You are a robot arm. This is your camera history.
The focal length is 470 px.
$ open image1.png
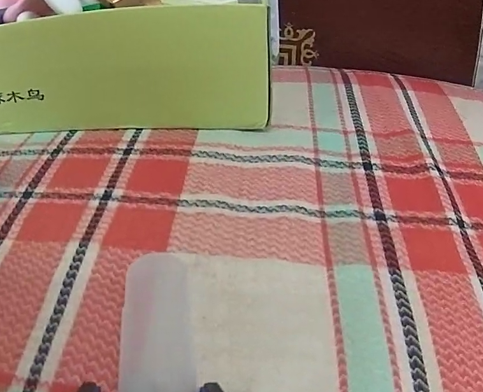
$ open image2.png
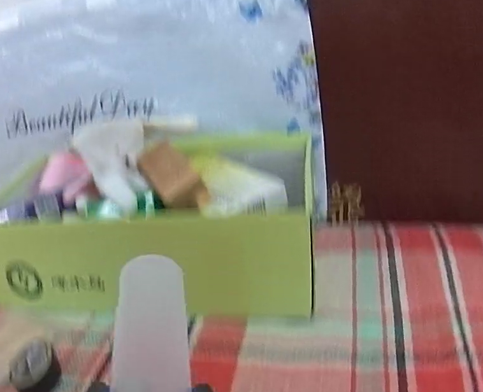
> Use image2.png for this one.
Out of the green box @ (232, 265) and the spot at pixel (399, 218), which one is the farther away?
spot at pixel (399, 218)
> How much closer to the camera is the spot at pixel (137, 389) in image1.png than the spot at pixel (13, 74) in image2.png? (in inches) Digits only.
13
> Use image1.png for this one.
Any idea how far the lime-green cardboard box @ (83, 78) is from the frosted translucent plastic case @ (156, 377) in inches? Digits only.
9
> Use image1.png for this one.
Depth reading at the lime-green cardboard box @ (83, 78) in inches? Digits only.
12
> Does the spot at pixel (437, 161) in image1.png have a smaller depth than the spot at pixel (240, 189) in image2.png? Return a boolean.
True
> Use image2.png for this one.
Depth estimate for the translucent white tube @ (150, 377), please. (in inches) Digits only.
5
